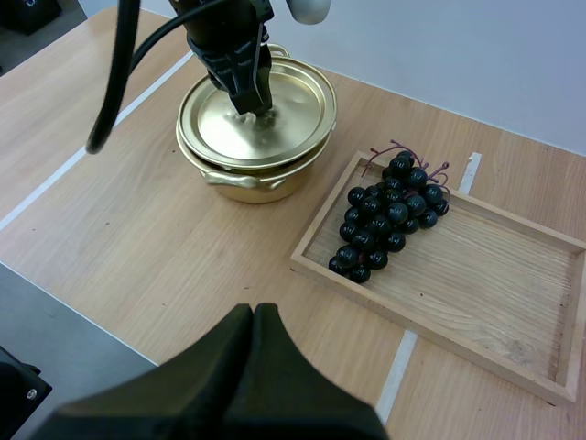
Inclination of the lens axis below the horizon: 59 degrees
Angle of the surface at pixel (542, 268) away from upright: 90 degrees
